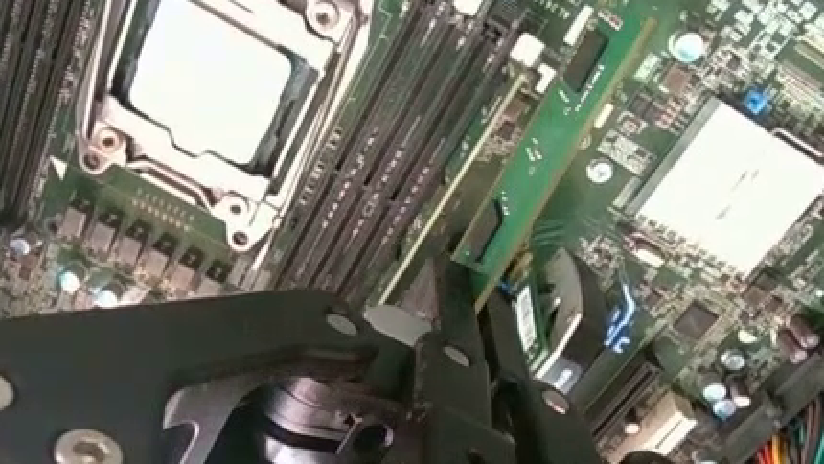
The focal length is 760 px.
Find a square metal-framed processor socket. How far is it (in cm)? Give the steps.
Position in the image: (228, 54)
Endpoints: (97, 36), (333, 120)
Size in pixels = sqrt((333 - 97)^2 + (120 - 36)^2) = 251 px
Physical size: about 7.7 cm
Depth = focal length * physical size / size in pixels = 760 * 7.7 / 251 = 23.3 cm
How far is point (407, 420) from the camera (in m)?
0.109
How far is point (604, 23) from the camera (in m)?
0.218
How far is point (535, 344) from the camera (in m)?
0.207
